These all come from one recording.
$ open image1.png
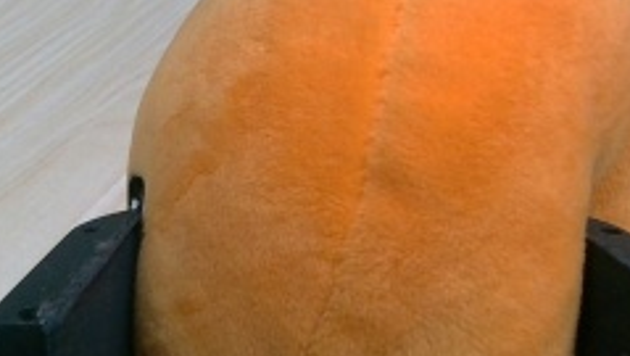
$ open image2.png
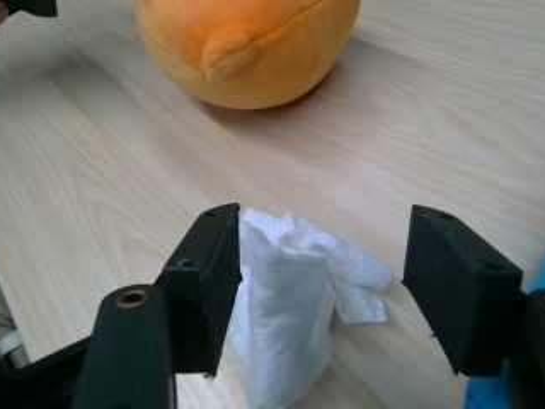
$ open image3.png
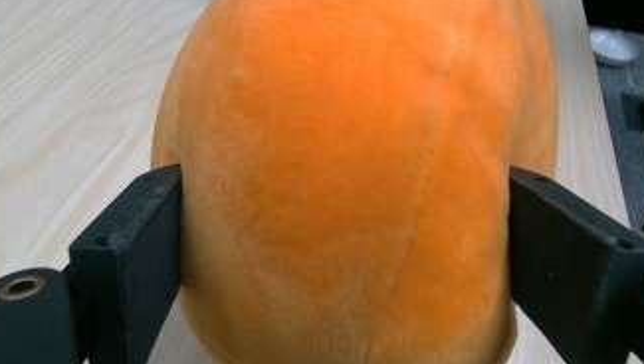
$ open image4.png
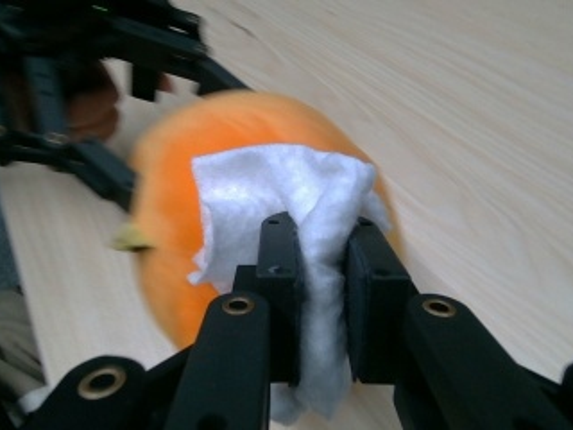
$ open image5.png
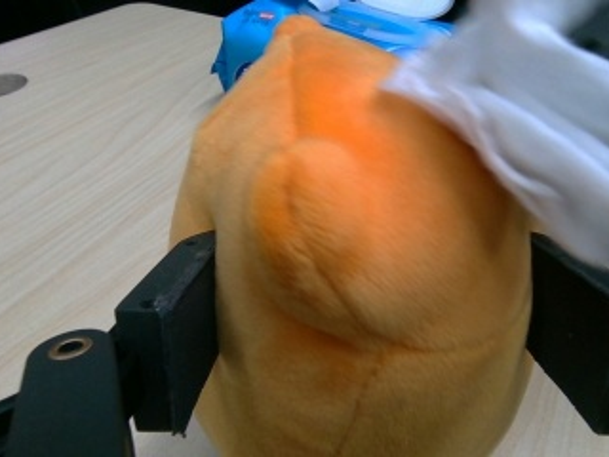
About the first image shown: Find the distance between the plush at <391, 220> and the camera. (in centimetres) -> 6.7 cm
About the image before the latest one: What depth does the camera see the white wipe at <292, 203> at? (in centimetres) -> 10.0 cm
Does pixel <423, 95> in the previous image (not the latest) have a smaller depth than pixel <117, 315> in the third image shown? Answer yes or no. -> No
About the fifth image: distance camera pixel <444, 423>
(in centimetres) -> 6.7 cm
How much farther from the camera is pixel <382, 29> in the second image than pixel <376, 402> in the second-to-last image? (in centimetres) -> 10.5 cm
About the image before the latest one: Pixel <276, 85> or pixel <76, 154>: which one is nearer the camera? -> Pixel <76, 154>
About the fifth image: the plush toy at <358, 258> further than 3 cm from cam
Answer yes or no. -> Yes
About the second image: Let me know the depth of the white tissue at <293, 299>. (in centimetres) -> 12.7 cm
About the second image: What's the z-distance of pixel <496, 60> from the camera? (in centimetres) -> 23.2 cm
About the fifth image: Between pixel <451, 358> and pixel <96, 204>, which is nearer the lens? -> Pixel <451, 358>
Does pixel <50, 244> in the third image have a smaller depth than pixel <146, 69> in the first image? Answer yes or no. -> Yes
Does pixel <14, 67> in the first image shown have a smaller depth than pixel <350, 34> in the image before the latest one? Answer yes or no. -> Yes
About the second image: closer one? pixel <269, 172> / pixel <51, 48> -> Pixel <269, 172>
